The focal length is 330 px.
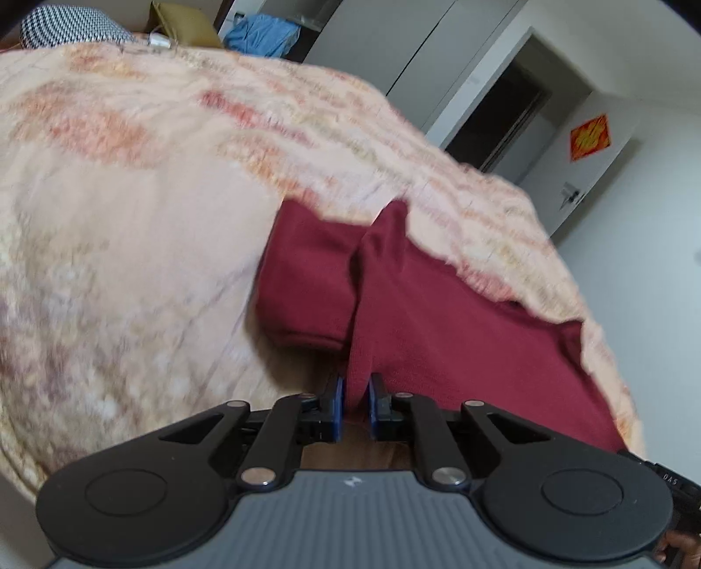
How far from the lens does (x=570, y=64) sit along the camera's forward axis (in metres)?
1.822

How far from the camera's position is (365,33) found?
2.075 meters

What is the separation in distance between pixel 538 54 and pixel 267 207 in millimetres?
3832

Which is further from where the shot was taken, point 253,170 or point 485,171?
point 485,171

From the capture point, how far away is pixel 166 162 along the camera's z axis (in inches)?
9.71

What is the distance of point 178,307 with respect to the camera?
176mm

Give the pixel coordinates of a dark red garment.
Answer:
[438, 315]

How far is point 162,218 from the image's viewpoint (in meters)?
0.201

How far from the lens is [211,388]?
0.167 meters

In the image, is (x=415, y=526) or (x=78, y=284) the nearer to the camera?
(x=415, y=526)

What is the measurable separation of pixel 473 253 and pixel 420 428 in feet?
1.724

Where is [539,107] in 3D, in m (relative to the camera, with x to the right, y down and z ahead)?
(2.416, -2.572, 3.168)

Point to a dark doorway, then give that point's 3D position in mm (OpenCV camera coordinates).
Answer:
(503,117), at (2000, -2501, 3505)

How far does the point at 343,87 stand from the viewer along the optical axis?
1256 millimetres

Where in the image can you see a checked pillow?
(65, 26)

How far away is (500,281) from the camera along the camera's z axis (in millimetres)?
518

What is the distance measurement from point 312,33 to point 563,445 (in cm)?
330.3

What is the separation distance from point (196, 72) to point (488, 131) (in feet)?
13.857

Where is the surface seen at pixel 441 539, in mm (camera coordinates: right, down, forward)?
(14, 39, 42)

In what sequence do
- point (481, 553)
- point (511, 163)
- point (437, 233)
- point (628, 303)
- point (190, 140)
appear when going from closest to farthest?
point (481, 553) < point (190, 140) < point (437, 233) < point (628, 303) < point (511, 163)

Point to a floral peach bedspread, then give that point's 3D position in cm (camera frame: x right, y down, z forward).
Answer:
(131, 218), at (-15.9, -6.1, 18.6)
